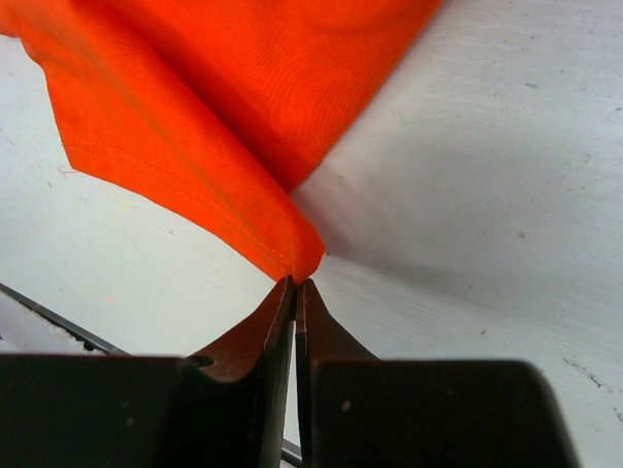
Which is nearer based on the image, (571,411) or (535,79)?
(535,79)

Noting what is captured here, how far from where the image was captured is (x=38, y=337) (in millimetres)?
376

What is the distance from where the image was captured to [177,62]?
149 mm

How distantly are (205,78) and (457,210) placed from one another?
3.97 inches

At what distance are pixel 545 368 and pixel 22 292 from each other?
1.301ft

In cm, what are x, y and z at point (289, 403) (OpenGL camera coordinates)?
(-0.2, -1.9, -4.4)

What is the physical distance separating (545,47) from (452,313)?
93 mm

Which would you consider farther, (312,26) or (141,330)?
(141,330)

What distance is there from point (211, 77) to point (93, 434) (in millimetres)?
139

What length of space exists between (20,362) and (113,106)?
17.1cm

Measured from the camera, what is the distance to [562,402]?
14.9 centimetres

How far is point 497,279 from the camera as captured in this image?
13.8 cm

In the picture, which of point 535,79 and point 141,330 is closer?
point 535,79

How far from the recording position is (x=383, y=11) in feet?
0.352

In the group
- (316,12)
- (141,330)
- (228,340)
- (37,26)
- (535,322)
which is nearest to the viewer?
(228,340)

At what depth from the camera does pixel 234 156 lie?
14.3 cm

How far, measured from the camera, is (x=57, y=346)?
36.5cm

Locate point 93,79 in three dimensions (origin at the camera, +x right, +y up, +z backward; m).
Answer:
(-0.093, 0.066, -0.173)

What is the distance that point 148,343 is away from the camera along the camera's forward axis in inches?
11.14

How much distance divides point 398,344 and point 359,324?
0.062ft

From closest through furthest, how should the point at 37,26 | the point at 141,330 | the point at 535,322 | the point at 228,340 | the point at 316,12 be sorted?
the point at 228,340 < the point at 316,12 < the point at 535,322 < the point at 37,26 < the point at 141,330

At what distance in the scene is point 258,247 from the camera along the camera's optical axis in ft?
0.549

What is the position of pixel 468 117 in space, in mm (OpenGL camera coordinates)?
(46, 34, -119)
